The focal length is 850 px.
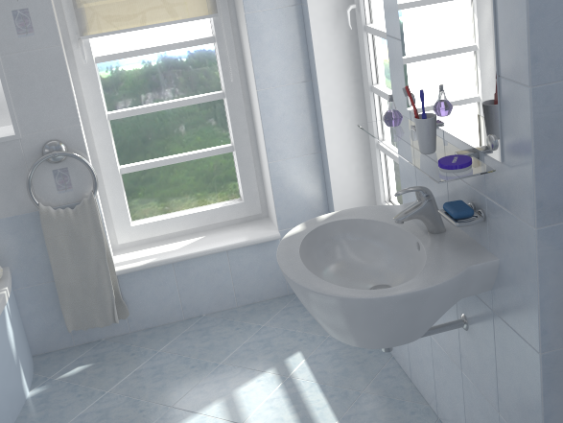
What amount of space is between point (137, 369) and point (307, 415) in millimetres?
868

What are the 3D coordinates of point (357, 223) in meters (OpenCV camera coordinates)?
(0.23, 0.04, 2.60)

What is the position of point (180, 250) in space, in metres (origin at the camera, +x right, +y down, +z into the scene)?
(-0.46, 0.18, 3.90)

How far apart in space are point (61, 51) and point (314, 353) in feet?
5.28

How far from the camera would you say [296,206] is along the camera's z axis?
3.94m

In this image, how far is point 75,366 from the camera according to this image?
3.72 m

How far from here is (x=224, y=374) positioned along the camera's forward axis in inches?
137

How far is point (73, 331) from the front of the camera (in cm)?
388

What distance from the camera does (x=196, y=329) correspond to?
3.88 meters

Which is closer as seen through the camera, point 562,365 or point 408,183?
point 562,365

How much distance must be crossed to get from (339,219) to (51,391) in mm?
1640

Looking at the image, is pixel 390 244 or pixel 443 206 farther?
pixel 390 244

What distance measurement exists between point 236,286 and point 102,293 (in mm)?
621

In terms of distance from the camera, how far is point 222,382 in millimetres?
3422

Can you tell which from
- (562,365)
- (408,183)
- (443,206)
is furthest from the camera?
(408,183)

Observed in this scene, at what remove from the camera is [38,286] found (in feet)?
12.4

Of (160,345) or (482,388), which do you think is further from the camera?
(160,345)

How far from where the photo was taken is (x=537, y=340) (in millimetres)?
2054

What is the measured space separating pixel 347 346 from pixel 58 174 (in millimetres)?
1423

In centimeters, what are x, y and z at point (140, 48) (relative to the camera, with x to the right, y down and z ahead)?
(-62, -71, 375)

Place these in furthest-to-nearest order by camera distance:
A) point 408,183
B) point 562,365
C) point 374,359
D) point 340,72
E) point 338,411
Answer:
point 340,72 → point 374,359 → point 338,411 → point 408,183 → point 562,365

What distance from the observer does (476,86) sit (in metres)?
2.08

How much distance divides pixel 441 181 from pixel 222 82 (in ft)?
6.69
